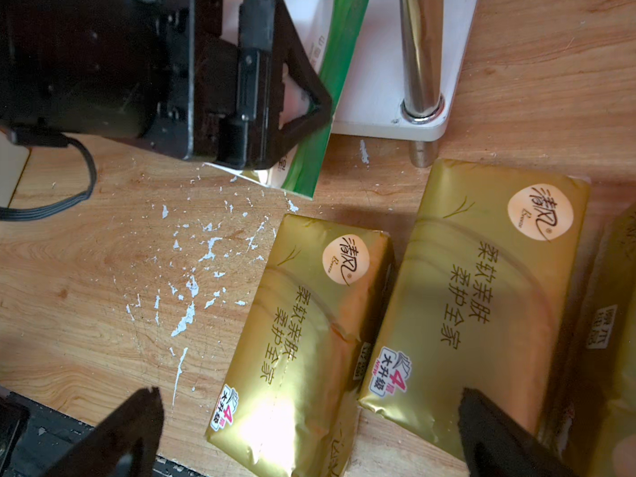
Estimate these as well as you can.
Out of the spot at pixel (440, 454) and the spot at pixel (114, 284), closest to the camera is the spot at pixel (440, 454).
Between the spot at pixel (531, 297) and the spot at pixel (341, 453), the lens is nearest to the spot at pixel (531, 297).
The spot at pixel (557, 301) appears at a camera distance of 15.7 cm.
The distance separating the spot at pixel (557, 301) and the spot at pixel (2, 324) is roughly 63.3 cm.
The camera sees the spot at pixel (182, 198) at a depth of 37.6 cm.
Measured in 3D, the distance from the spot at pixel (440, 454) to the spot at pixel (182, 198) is 35.9 cm.
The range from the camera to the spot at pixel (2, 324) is 41.7 cm.
